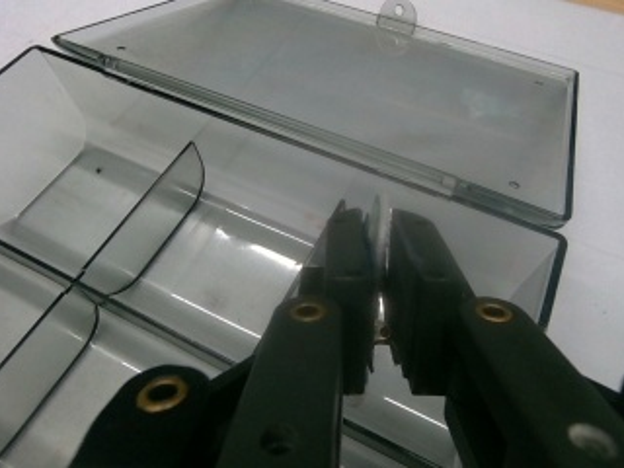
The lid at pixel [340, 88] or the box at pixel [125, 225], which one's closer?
box
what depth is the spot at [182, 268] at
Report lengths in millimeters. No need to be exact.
152
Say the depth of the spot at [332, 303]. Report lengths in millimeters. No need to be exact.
74
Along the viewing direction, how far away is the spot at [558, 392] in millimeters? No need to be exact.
51
